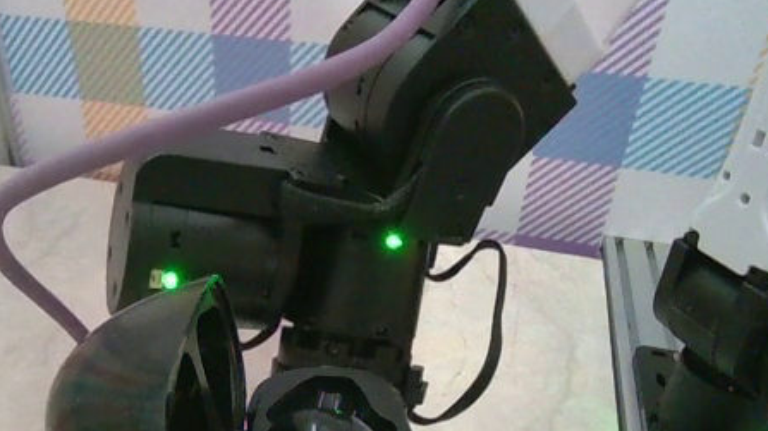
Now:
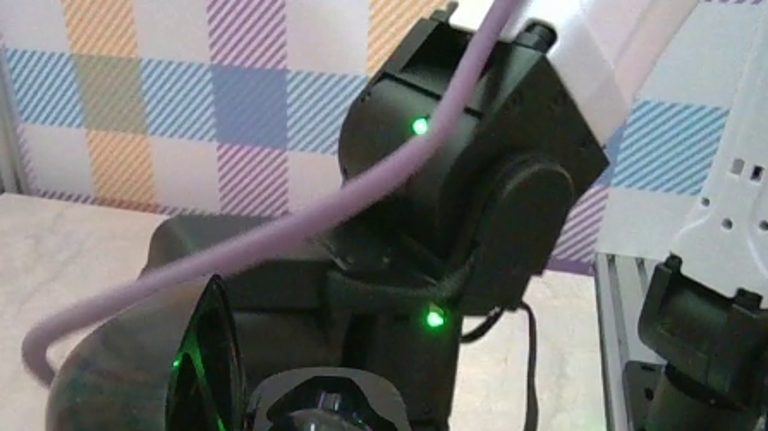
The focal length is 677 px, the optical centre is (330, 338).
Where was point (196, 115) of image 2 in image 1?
[196, 87]
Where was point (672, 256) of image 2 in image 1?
[691, 231]
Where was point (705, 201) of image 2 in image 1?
[726, 175]
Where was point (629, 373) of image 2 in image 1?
[640, 358]
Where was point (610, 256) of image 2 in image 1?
[619, 239]
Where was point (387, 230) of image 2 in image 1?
moved
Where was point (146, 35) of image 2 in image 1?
[145, 2]
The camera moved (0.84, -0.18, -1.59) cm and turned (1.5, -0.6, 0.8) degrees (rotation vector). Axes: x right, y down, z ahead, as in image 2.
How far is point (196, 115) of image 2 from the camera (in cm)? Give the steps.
In image 1: (196, 87)
Lens distortion: small
With the camera's turn undone = (196, 87) rotated by (-1.5, 0.6, -0.8) degrees = (201, 109)
Disparity in y = 109 - 115 = -6 px, too small to triangulate
Depth: about 78.0 cm
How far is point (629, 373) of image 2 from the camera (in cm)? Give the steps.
In image 1: (640, 358)
Lens distortion: small
With the camera's turn undone = (640, 358) rotated by (-1.5, 0.6, -0.8) degrees = (649, 371)
Disparity in x = 649 - 629 = 20 px
Pixels from centre = 649 - 330 = 319 px
Depth = (focal length * move right - pixels from centre * move ahead) / disparity = (677 * 0.84 - 319 * (-1.59)) / 20 = (568.68 - (-507.21)) / 20 = 1075.89 / 20 = 53.8 cm
